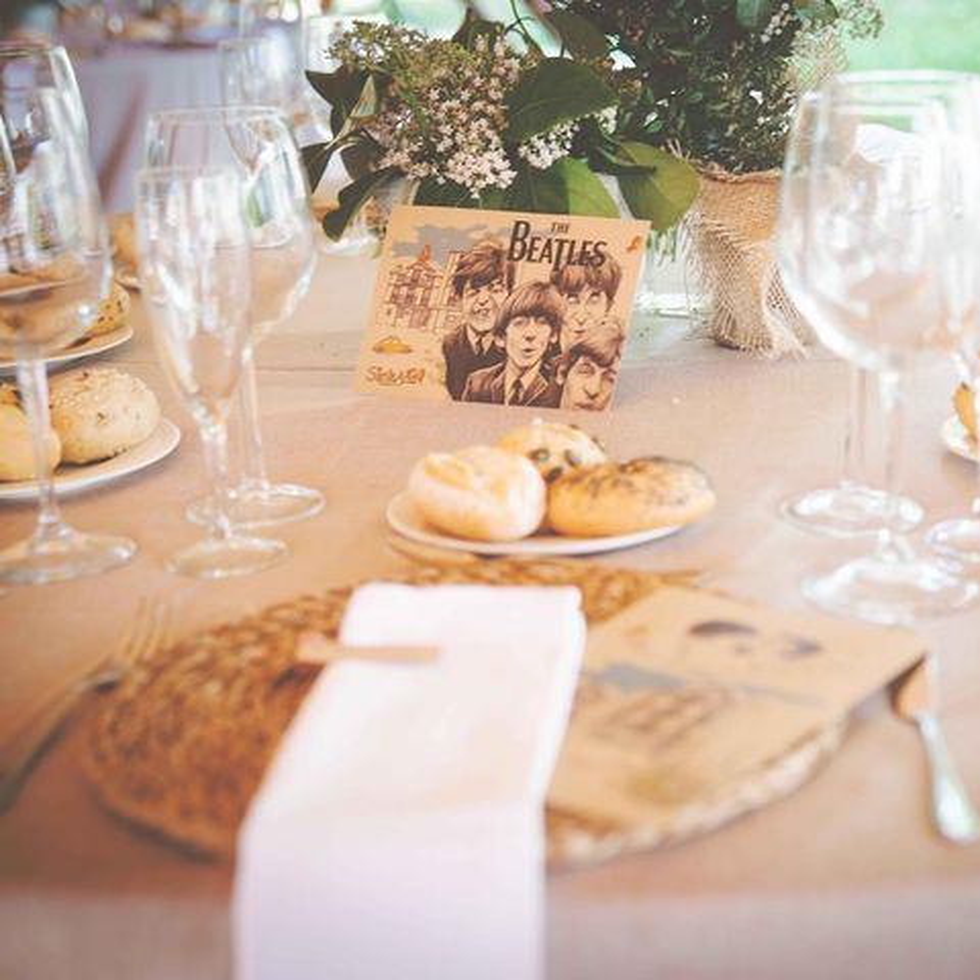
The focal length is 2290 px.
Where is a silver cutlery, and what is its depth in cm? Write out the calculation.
Position in the image: (936, 754)
Endpoints: (911, 670), (964, 842)
Size in the image = sqrt((964 - 911)^2 + (842 - 670)^2) = 180 px
Physical size ≈ 7.4 cm
Distance = focal length * physical size / size in the image = 2290 * 7.4 / 180 = 94.1 cm
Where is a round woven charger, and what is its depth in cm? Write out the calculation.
Position in the image: (260, 689)
Endpoints: (94, 725), (842, 725)
Size in the image = 842 - 94 = 748 px
Physical size ≈ 31.4 cm
Distance = focal length * physical size / size in the image = 2290 * 31.4 / 748 = 96.1 cm
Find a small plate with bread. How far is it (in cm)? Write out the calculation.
Position in the image: (546, 497)
Endpoints: (390, 501), (713, 493)
Size in the image = sqrt((713 - 390)^2 + (501 - 493)^2) = 323 px
Physical size ≈ 16.7 cm
Distance = focal length * physical size / size in the image = 2290 * 16.7 / 323 = 118.4 cm
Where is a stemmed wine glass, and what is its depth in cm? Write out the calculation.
Position in the image: (878, 301)
Endpoints: (874, 92), (891, 619)
Size in the image = sqrt((891 - 874)^2 + (619 - 92)^2) = 527 px
Physical size ≈ 25.1 cm
Distance = focal length * physical size / size in the image = 2290 * 25.1 / 527 = 109.1 cm
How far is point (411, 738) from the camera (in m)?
0.94
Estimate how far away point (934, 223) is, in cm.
106.3
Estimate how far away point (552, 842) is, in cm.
88.6
